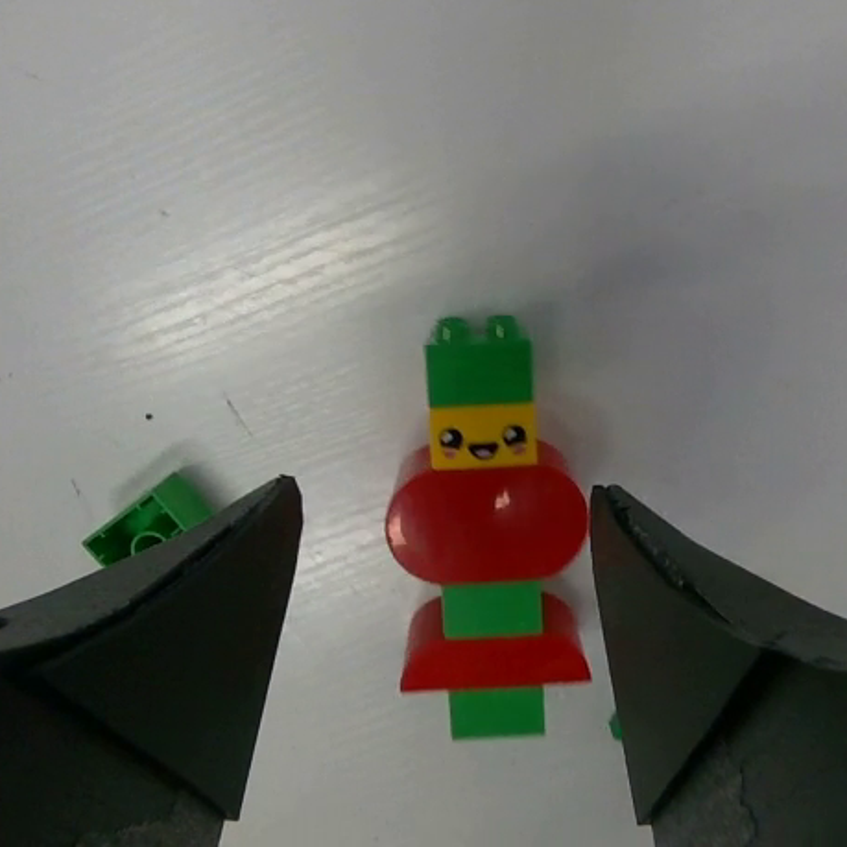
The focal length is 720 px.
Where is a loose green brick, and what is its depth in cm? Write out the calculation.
Location: (152, 515)
Endpoints: (99, 564), (197, 490)
Apparent span = sqrt((197 - 99)^2 + (564 - 490)^2) = 123 px
True span: about 3.8 cm
Depth = focal length * true span / apparent span = 720 * 3.8 / 123 = 22.2 cm
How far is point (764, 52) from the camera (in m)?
0.220
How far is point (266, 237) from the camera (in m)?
0.232
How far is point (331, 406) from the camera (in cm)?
24.6
